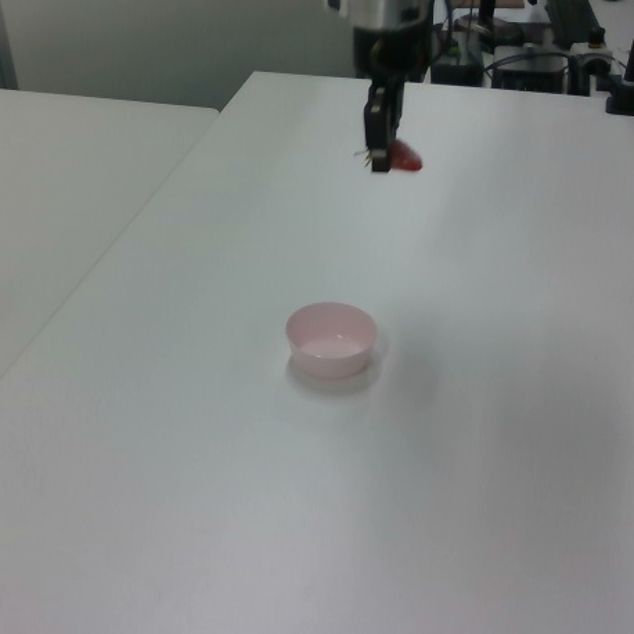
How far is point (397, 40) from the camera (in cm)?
93.1
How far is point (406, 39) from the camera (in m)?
0.933
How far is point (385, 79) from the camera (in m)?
0.956
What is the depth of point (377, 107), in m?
0.953
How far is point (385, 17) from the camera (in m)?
0.912
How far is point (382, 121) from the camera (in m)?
0.956
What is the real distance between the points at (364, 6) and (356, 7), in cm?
1.3
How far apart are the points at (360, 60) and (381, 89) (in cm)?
4.1
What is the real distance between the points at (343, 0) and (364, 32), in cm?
4.3
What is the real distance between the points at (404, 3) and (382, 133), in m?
0.143
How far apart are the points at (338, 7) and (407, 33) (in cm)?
9.3
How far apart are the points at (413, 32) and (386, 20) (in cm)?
4.2
